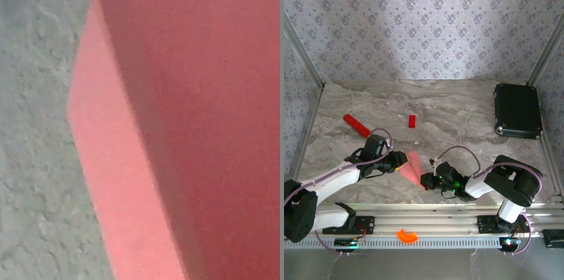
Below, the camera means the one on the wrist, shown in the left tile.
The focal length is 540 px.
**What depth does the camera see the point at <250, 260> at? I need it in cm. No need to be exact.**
10 cm

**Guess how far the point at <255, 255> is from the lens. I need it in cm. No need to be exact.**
10 cm

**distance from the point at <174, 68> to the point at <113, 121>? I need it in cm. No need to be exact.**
3 cm

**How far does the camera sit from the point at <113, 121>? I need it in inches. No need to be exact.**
6 in

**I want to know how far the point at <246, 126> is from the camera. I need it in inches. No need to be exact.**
4 in

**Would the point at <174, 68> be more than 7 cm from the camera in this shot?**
yes

